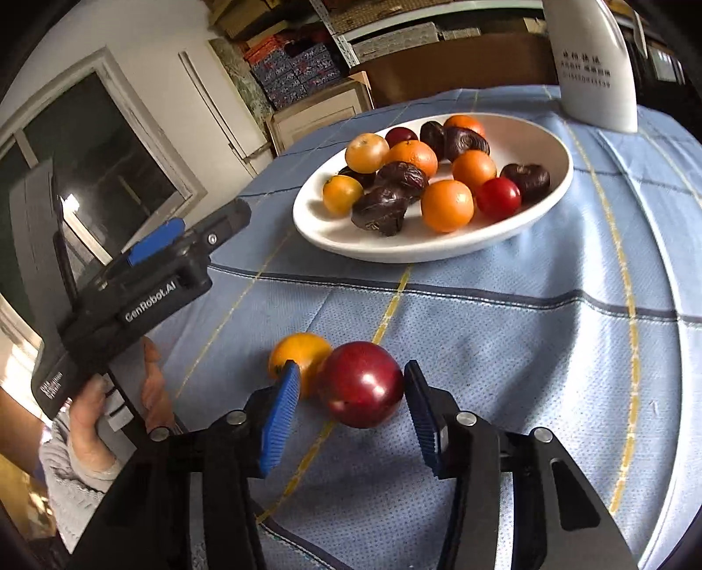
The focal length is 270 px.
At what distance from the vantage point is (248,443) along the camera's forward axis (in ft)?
0.23

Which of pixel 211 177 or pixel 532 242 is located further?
pixel 211 177

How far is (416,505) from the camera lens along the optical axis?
0.09m

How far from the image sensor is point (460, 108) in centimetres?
37.4

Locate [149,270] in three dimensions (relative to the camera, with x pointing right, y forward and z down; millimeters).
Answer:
(-87, 91, -12)

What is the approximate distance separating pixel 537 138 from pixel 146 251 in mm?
357

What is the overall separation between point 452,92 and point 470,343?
60.1 centimetres

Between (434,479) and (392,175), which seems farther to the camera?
(392,175)

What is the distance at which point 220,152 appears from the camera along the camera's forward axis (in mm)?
1163

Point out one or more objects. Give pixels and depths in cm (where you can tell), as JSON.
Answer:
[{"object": "round desk", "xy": [548, 333], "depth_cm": 11.3}, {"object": "wide white ceramic plate", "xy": [557, 145], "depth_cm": 15.1}, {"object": "small orange citrus fruit", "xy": [299, 355]}]

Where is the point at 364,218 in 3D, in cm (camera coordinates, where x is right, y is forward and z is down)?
(0.8, 18.4, -5.7)

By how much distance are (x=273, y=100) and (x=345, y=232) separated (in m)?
1.61

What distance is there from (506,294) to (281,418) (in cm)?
13.4

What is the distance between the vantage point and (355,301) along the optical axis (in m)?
0.19

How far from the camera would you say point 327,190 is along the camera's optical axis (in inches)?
8.87

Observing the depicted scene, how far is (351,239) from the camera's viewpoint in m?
0.21

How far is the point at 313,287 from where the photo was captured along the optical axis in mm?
216

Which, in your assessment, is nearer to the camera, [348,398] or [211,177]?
[348,398]
